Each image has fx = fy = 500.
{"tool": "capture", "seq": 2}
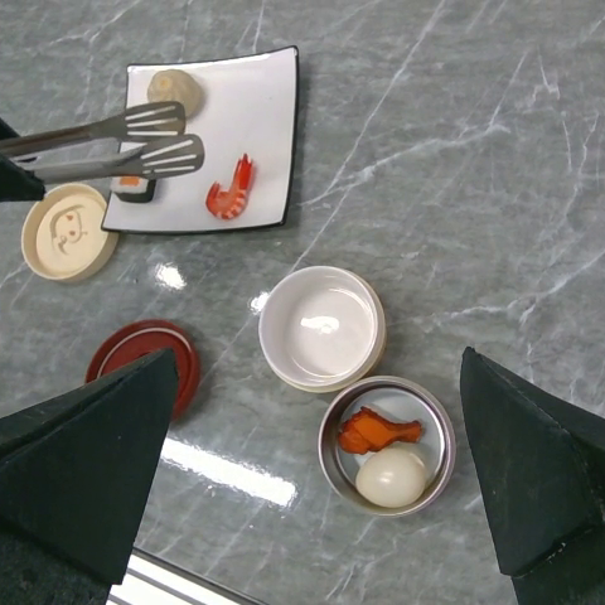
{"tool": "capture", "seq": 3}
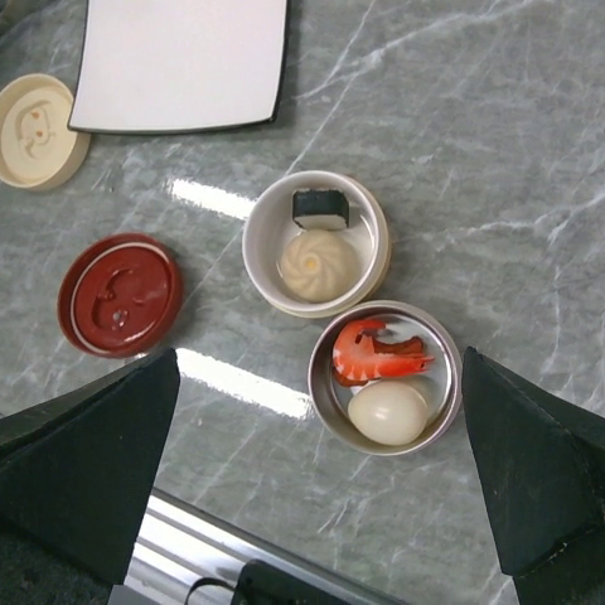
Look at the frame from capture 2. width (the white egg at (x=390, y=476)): 6 centimeters.
